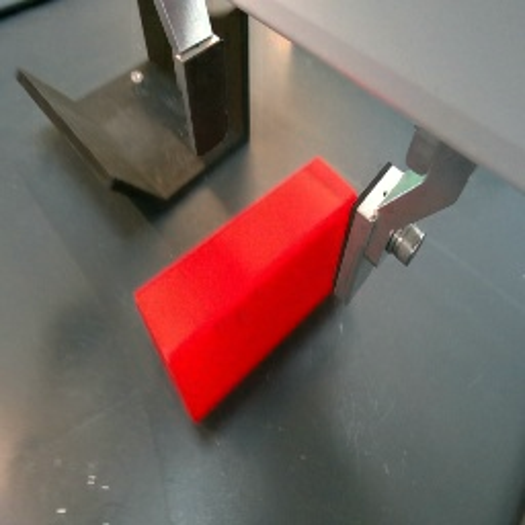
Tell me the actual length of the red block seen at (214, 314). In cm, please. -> 10 cm.
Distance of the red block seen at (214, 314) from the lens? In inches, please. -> 5 in.
